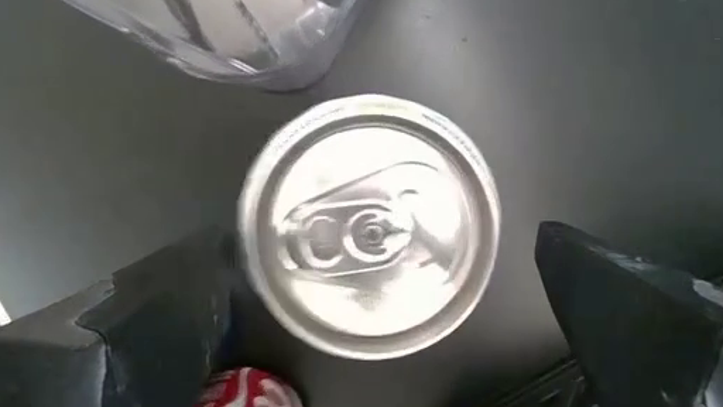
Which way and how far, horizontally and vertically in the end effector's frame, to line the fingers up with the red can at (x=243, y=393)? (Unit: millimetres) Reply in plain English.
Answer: The sideways and vertical offset from the gripper's axis to the red can at (x=243, y=393) is 53 mm left and 104 mm down.
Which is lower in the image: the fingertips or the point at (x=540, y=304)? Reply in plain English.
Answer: In the image, the point at (x=540, y=304) appears lower than the fingertips.
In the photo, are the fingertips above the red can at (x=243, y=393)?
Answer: Yes.
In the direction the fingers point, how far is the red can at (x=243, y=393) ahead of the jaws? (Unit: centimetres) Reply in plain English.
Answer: In the gripper's forward direction, the gap from the tips to the red can at (x=243, y=393) measures 5.1 cm.
